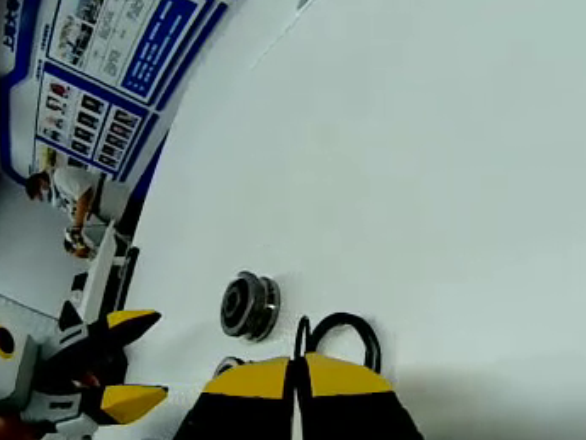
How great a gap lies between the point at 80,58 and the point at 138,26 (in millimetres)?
634

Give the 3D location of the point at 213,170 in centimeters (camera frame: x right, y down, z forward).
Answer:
(-10.0, -6.1, 44.1)

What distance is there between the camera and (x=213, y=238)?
0.349 meters

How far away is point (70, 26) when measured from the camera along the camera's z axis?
2015mm

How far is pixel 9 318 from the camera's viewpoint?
3308 mm

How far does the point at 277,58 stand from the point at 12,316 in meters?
4.758

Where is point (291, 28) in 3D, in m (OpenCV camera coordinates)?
(-0.003, -0.244, 0.412)

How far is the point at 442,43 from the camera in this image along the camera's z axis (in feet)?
0.546

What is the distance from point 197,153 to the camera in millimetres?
562

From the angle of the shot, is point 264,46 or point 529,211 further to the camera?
point 264,46

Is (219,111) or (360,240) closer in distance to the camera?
(360,240)

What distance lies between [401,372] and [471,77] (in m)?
0.132

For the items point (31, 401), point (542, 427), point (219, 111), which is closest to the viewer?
point (542, 427)

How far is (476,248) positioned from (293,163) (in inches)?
6.65

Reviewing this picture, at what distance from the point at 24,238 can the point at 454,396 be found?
5031 millimetres

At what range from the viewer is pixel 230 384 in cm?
8.7

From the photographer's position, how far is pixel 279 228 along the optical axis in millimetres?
246

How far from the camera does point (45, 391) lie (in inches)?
8.68

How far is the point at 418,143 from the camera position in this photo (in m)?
0.161

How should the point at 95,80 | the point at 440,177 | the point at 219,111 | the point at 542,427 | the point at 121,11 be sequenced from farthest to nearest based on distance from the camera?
the point at 95,80 → the point at 121,11 → the point at 219,111 → the point at 440,177 → the point at 542,427

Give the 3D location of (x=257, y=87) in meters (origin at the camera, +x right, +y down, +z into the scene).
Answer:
(-0.045, -0.164, 0.424)

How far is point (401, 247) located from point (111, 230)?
2.302m

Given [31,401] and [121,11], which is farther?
[121,11]
